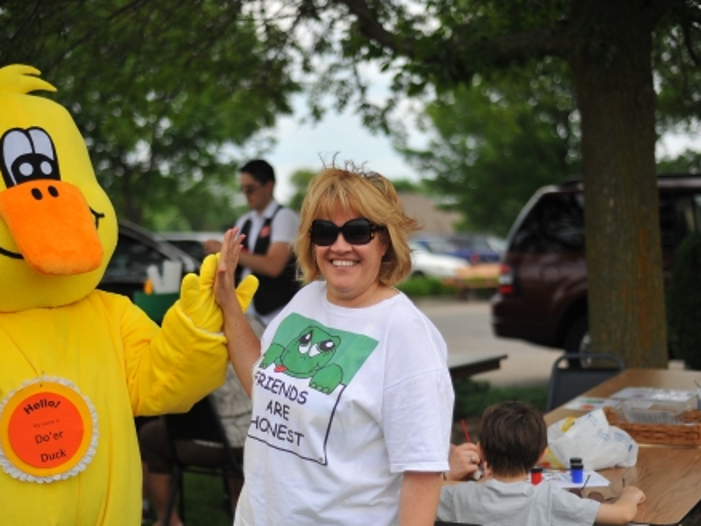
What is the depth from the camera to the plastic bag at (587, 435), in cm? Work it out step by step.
Edge pixels: (548, 445), (638, 446)
Actual size parallel to the image plane ~ 31.7 cm
Size in the image = sqrt((638 - 548)**2 + (446 - 445)**2) = 90 px
Focal length ~ 1090 px
Distance from the camera = focal length * actual size / size in the image = 1090 * 31.7 / 90 = 383.9 cm
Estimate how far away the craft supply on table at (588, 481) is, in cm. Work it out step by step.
Edge pixels: (543, 478), (609, 480)
Actual size parallel to the image plane ~ 21.7 cm
Size in the image = sqrt((609 - 543)**2 + (480 - 478)**2) = 66 px
Distance from the camera = focal length * actual size / size in the image = 1090 * 21.7 / 66 = 358.4 cm
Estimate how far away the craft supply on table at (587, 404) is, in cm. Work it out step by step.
Edge pixels: (561, 406), (618, 401)
Actual size parallel to the image plane ~ 25.5 cm
Size in the image = sqrt((618 - 561)**2 + (406 - 401)**2) = 57 px
Distance from the camera = focal length * actual size / size in the image = 1090 * 25.5 / 57 = 487.6 cm
